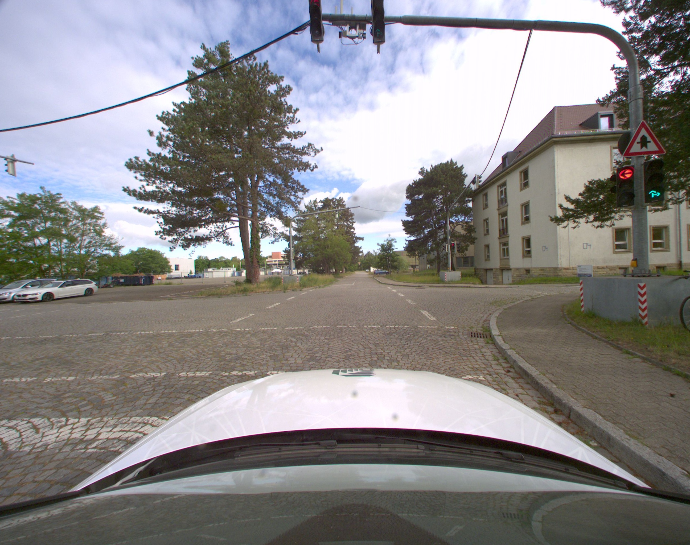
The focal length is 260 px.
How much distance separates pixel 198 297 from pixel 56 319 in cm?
706

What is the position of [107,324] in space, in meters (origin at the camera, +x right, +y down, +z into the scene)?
(-7.97, 1.74, 8.51)

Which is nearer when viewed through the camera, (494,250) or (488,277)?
(494,250)

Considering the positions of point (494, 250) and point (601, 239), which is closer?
point (601, 239)

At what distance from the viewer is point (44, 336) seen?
715cm

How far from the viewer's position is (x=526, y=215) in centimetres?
2664

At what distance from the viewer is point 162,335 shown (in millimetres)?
6610

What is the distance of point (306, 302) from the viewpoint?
471 inches

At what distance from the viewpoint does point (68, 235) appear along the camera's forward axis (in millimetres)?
25651

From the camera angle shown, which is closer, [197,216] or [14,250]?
[197,216]

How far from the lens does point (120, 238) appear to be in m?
33.9

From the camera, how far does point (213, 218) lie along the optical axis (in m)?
22.4

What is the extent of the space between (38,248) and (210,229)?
636 inches

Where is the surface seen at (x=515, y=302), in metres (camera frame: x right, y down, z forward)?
(6.42, 1.20, 9.99)

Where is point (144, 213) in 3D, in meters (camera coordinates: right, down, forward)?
(-13.69, -3.79, 17.21)

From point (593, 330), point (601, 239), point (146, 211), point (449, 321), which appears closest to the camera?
point (593, 330)

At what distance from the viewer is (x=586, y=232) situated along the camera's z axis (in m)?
22.1

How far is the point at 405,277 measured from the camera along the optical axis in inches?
1111

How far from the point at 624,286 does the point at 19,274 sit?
42448 mm

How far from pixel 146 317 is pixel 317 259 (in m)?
42.1

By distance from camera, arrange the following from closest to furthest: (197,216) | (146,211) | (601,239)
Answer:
(146,211)
(197,216)
(601,239)

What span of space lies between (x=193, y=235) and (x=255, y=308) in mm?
18240

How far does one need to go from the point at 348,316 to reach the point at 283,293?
35.5ft
